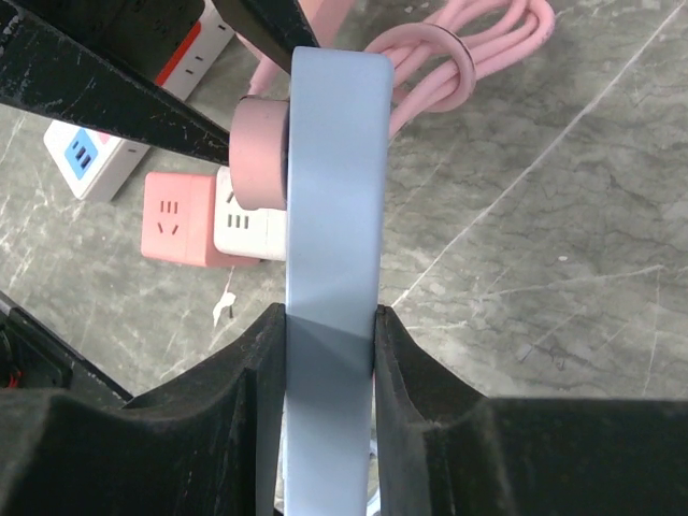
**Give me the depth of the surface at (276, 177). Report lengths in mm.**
About 134 mm

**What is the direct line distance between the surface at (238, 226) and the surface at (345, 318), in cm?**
About 16.7 cm

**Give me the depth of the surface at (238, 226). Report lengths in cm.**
About 28.5 cm

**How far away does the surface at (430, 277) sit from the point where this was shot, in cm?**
About 29.1 cm

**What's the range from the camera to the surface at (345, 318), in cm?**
About 13.5 cm

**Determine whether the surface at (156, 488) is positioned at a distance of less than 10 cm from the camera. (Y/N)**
Y

